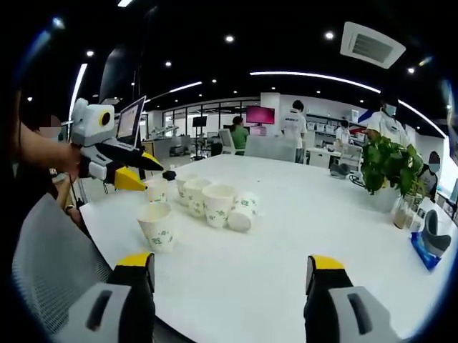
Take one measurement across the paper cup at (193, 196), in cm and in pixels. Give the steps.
Physical span ≈ 9.9 cm
Endpoints: (190, 214), (198, 178)
Span in pixels = sqrt((198 - 190)^2 + (214 - 178)^2) = 37 px
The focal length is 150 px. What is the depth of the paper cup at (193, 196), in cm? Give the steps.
Distance = focal length * physical span / span in pixels = 150 * 9.9 / 37 = 40.1 cm
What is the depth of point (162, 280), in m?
0.194
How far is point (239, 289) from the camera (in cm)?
19.0
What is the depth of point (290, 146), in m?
1.141
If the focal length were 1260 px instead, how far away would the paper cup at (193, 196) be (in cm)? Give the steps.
Distance = focal length * physical span / span in pixels = 1260 * 9.9 / 37 = 337.1 cm
